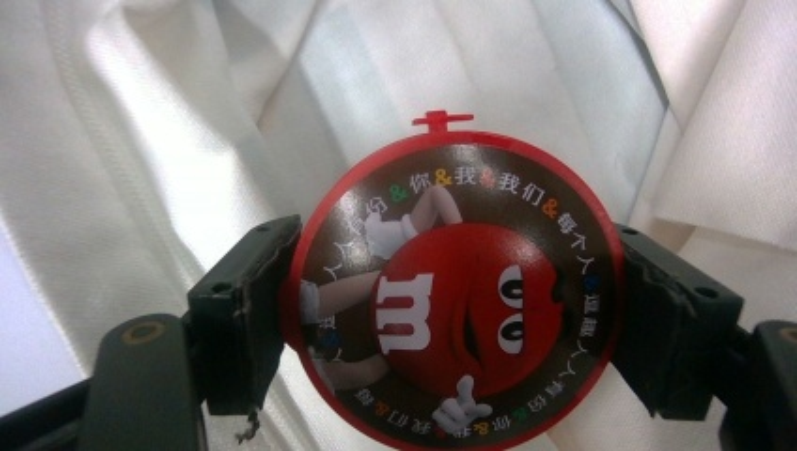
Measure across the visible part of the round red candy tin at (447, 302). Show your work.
Physical span: about 6.5 cm
Edges: (338, 412), (575, 175)
Apparent span = sqrt((575 - 338)^2 + (412 - 175)^2) = 335 px
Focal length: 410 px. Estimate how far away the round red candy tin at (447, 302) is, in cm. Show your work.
Depth = focal length * physical span / apparent span = 410 * 6.5 / 335 = 8.0 cm
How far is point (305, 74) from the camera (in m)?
0.160
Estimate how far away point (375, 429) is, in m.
0.082
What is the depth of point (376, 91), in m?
0.165
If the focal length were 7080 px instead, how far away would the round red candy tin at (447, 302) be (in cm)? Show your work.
Depth = focal length * physical span / apparent span = 7080 * 6.5 / 335 = 137.4 cm
